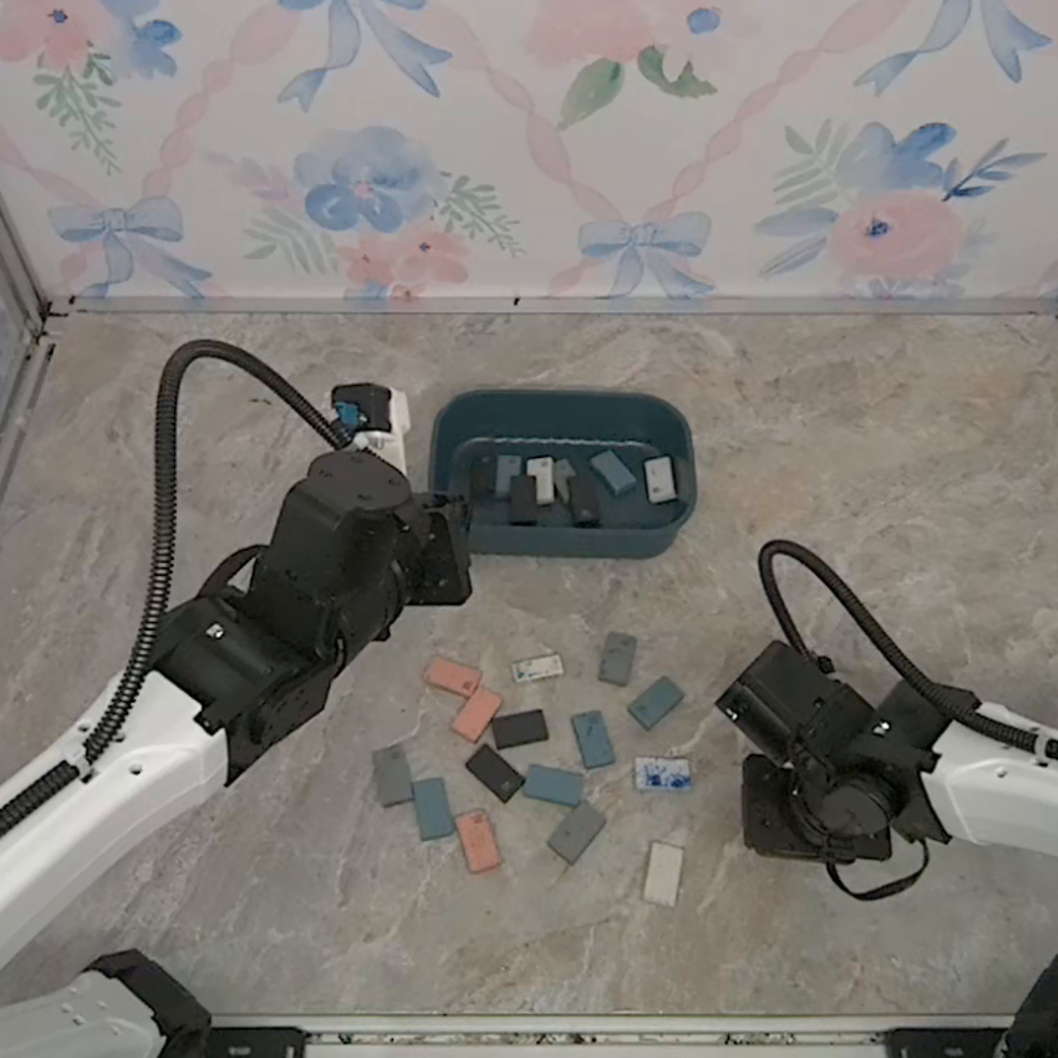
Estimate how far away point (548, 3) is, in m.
0.989
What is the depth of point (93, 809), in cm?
48.0
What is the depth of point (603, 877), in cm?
84.5
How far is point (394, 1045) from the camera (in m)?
0.785
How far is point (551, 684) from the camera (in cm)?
94.6
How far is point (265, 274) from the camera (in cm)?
122.3
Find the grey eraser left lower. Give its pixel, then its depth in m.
(392, 772), 0.898 m
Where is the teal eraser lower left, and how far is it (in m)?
(435, 822), 0.869 m
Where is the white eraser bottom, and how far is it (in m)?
(663, 867), 0.845 m
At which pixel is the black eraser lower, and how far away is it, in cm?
(497, 774), 89.3 cm
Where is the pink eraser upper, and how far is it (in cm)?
(464, 678), 94.5 cm
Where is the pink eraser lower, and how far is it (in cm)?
(476, 713), 92.5 cm
